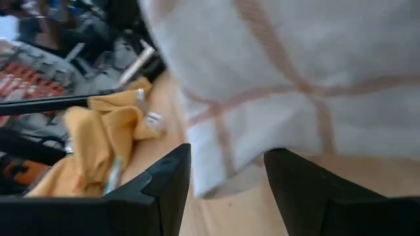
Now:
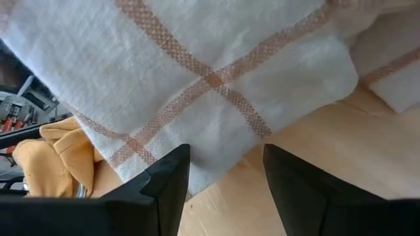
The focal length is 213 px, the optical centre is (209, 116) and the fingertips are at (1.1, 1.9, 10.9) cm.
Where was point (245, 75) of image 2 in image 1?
[338, 97]
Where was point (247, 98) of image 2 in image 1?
[330, 110]
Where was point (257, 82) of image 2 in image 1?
[347, 104]
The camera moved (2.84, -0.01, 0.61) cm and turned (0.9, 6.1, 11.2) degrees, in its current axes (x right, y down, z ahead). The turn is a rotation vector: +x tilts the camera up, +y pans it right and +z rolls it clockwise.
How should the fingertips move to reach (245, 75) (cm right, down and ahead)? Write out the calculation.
In image 1: (338, 97)
Lens distortion: small
Corrected for the turn = (338, 97) rotated by (-0.9, -6.1, -11.2) degrees = (303, 80)
Parallax in x = 303 − 245 = 58 px
Pixels from centre = 303 − 209 = 94 px
Depth = (focal length × move right − pixels from centre × move ahead) / parallax = (213 × 2.84 − 94 × 0.61) / 58 = (604.92 − 57.34) / 58 = 547.58 / 58 = 9.4 cm
Right of the camera = (x − centre x) × depth / focal length = (245 − 209) × 9.4 / 213 = 1.6 cm
Down from the camera = (y − centre y) × depth / focal length = (75 − 116) × 9.4 / 213 = -1.8 cm
Offset = (right, down, depth) − fingertips = (1.6, -1.8, 9.4) − (1.1, 1.9, 10.9) = (0.5, -3.7, -1.5) cm
Between the fingers? no
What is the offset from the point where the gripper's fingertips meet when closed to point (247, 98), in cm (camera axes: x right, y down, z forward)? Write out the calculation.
In image 1: (330, 110)
Lens distortion: small
Corrected for the turn = (330, 110) rotated by (-0.9, -6.1, -11.2) degrees = (299, 94)
Parallax in x = 299 − 247 = 52 px
Pixels from centre = 299 − 209 = 90 px
Depth = (focal length × move right − pixels from centre × move ahead) / parallax = (213 × 2.84 − 90 × 0.61) / 52 = (604.92 − 54.9) / 52 = 550.02 / 52 = 10.6 cm
Right of the camera = (x − centre x) × depth / focal length = (247 − 209) × 10.6 / 213 = 1.9 cm
Down from the camera = (y − centre y) × depth / focal length = (98 − 116) × 10.6 / 213 = -0.9 cm
Offset = (right, down, depth) − fingertips = (1.9, -0.9, 10.6) − (1.1, 1.9, 10.9) = (0.8, -2.8, -0.3) cm
Between the fingers? no
